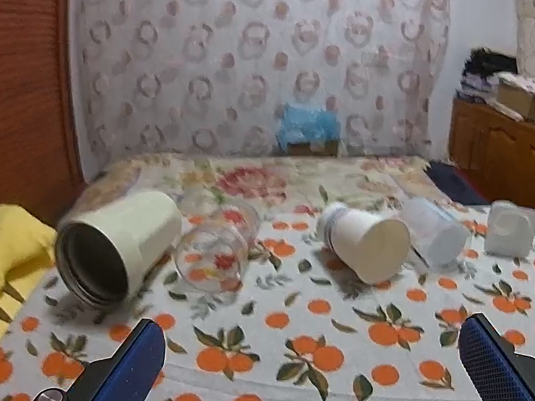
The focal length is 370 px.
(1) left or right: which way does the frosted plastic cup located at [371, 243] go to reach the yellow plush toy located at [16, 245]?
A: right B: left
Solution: B
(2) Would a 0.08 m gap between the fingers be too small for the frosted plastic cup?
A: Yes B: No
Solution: B
